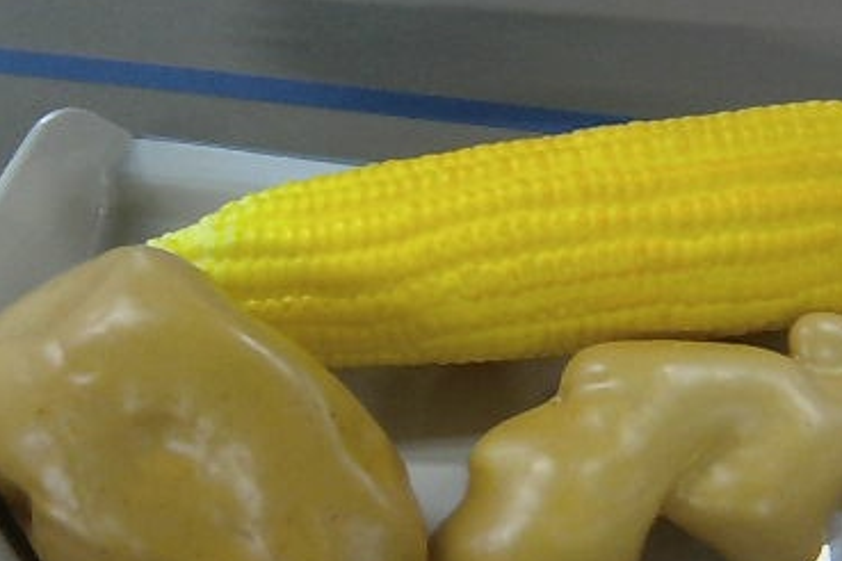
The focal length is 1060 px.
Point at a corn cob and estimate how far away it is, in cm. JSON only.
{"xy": [722, 224], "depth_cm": 22.1}
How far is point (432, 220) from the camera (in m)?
0.21
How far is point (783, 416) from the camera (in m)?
0.21
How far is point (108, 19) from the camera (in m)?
0.32
